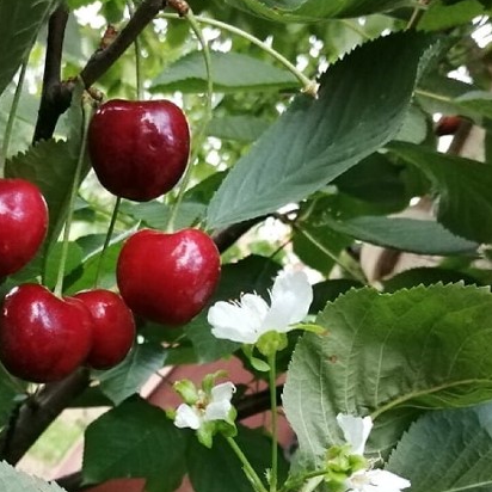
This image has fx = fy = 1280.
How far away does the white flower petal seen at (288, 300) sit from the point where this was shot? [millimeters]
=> 254
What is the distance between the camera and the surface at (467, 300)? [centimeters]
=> 25
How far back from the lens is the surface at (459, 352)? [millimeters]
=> 255
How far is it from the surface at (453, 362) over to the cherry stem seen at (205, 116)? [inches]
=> 3
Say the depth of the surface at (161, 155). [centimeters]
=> 26
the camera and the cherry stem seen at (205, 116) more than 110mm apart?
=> Yes
